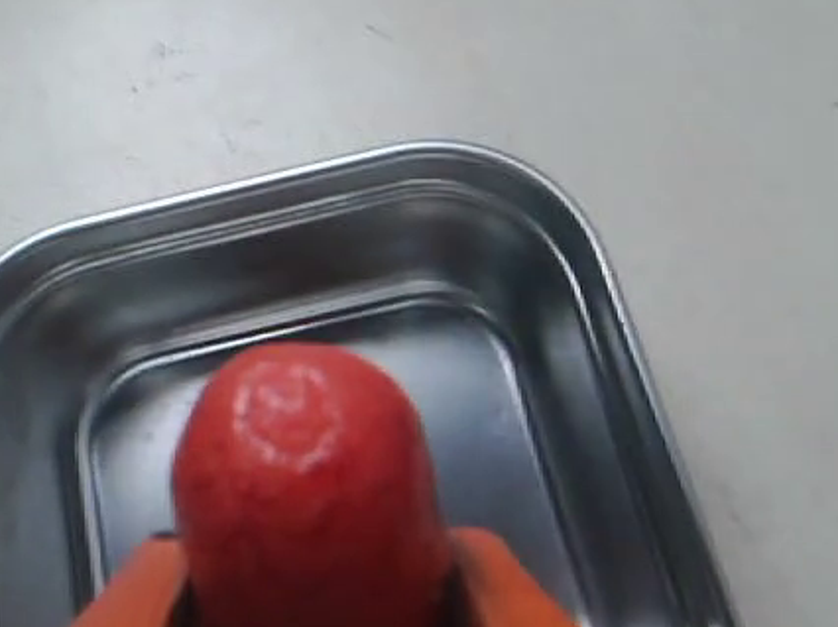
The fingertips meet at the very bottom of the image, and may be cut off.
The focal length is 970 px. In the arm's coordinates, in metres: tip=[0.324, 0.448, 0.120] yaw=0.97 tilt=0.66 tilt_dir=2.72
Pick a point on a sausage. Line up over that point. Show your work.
Sausage: pixel (301, 504)
Where the gripper would land: (383, 618)
Gap right in the picture: about 0.003 m
Gap up in the picture: about 0.007 m
Picture right, in the arm's axes = (cos(yaw), sin(yaw)) = (cos(0.97), sin(0.97)) = (0.565, 0.825)
Picture up, in the arm's axes = (-sin(yaw), cos(yaw)) = (-0.825, 0.565)
Move = gap right * picture right + gap up * picture up = 0.003 * (0.565, 0.825) + 0.007 * (-0.825, 0.565) = (-0.004, 0.006) m
Goal = tip + move = (0.324, 0.448) + (-0.004, 0.006) = (0.320, 0.454) m
Length of the move = sqrt((-0.004)^2 + 0.006^2) = 0.007 m
Lined up already (within 0.02 m)? 0.007 < 0.02, so yes
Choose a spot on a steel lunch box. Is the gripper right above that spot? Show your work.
Steel lunch box: pixel (16, 407)
Where the gripper would land: (383, 618)
Gap right in the picture: about -0.084 m
Gap up in the picture: about 0.047 m
Picture right, in the arm's axes = (cos(yaw), sin(yaw)) = (cos(0.97), sin(0.97)) = (0.565, 0.825)
Picture up, in the arm's axes = (-sin(yaw), cos(yaw)) = (-0.825, 0.565)
Move = gap right * picture right + gap up * picture up = -0.084 * (0.565, 0.825) + 0.047 * (-0.825, 0.565) = (-0.086, -0.043) m
Goal = tip + move = (0.324, 0.448) + (-0.086, -0.043) = (0.238, 0.405) m
Length of the move = sqrt((-0.086)^2 + (-0.043)^2) = 0.096 m
Lined up (within 0.02 m)? 0.096 >= 0.02, so no
